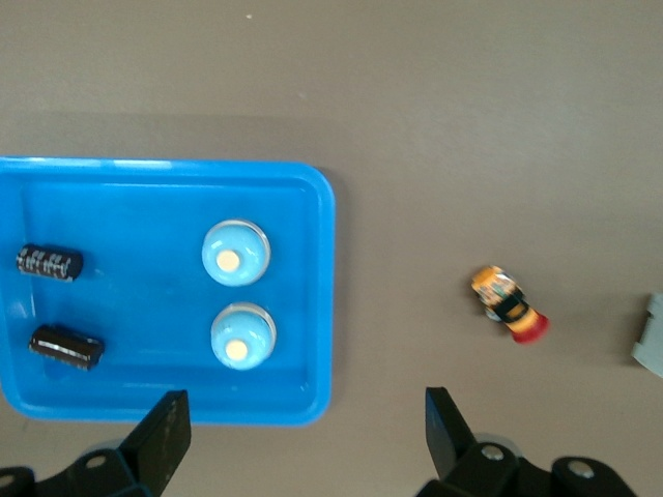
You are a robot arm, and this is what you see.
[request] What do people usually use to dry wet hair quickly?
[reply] A hair dryer.
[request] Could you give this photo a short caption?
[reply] A gripper hovers near a tray holding two dark cylinders and two round, shiny items, with a small colourful object lying off to the right.
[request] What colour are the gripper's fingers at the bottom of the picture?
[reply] The gripper's fingers are black.
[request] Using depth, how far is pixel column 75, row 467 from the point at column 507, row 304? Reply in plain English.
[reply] That's roughly 364 millimetres.
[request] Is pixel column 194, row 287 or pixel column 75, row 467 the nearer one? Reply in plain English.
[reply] Pixel column 75, row 467 sits closer.
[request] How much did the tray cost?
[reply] Can't tell from the photo.
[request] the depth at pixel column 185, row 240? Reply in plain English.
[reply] Looks like 400 millimetres.
